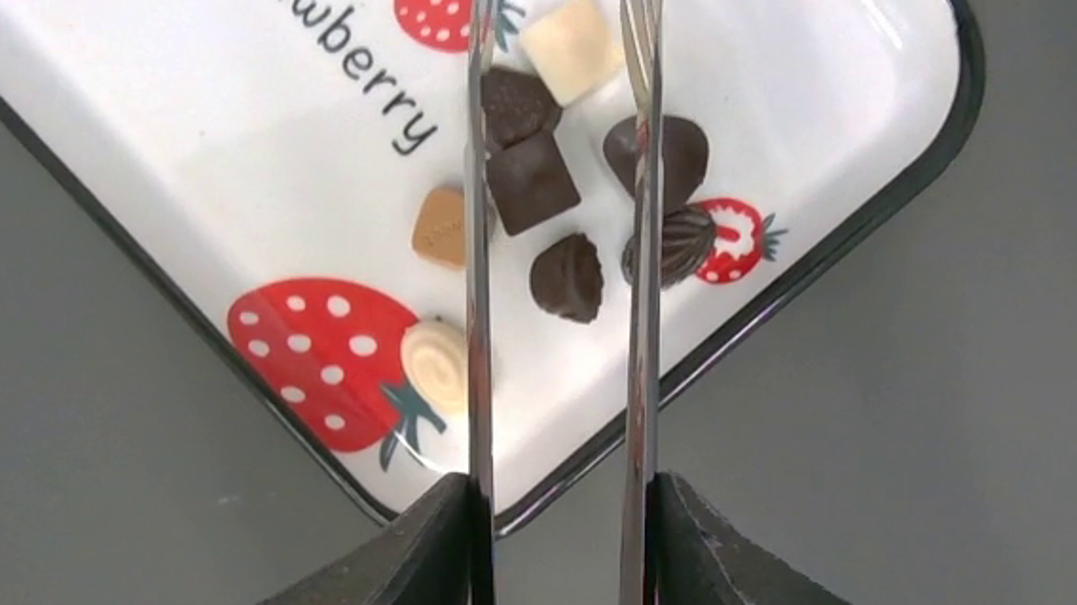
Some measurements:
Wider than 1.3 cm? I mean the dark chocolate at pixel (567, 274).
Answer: Yep
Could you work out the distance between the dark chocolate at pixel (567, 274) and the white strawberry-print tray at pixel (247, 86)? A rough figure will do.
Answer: 13 cm
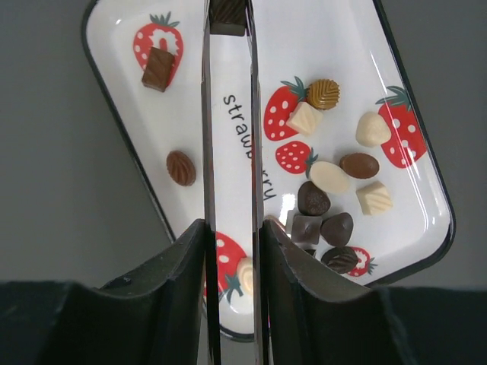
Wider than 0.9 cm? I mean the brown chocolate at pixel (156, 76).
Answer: Yep
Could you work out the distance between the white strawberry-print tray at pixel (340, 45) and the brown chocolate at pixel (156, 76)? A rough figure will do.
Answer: 18 cm
